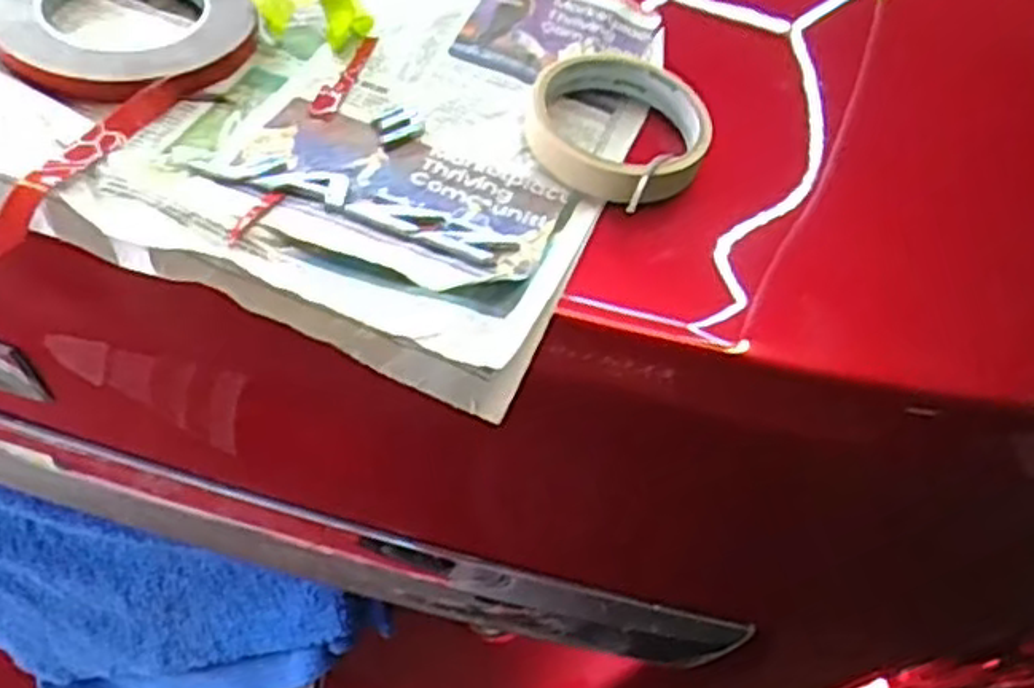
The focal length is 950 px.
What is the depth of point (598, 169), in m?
0.457
